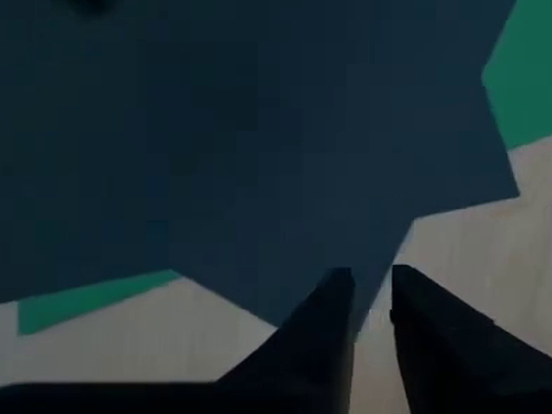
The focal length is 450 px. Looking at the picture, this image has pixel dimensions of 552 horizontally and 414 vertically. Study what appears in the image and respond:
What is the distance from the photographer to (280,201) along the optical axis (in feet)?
0.69

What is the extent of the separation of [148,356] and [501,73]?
0.21 metres

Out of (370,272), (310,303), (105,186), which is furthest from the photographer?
(105,186)

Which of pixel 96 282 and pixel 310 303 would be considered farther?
pixel 96 282

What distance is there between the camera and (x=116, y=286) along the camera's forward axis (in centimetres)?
21.8

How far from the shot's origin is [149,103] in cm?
24.5

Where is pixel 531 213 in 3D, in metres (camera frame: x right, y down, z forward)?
(0.109, 0.003, 0.182)

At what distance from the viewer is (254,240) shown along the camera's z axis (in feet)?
0.68

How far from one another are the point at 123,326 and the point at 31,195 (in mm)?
89

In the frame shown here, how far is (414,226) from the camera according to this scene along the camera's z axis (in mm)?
192

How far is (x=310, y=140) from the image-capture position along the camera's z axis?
0.22 meters

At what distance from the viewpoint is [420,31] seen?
0.22 meters

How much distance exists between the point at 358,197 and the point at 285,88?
7.0 cm

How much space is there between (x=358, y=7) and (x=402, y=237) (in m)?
0.12

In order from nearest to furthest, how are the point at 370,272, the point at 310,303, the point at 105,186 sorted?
1. the point at 310,303
2. the point at 370,272
3. the point at 105,186

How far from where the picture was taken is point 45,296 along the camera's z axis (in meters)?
0.23

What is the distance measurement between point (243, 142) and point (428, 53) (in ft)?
0.33

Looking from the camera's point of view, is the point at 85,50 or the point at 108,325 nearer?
the point at 108,325

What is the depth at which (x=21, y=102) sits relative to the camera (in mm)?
267

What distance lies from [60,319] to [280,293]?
0.345ft

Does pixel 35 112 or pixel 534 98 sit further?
pixel 35 112

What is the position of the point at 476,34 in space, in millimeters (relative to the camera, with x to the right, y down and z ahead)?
(99, -85, 212)

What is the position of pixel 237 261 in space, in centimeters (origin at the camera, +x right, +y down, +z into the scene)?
(-1.7, 2.4, 20.7)
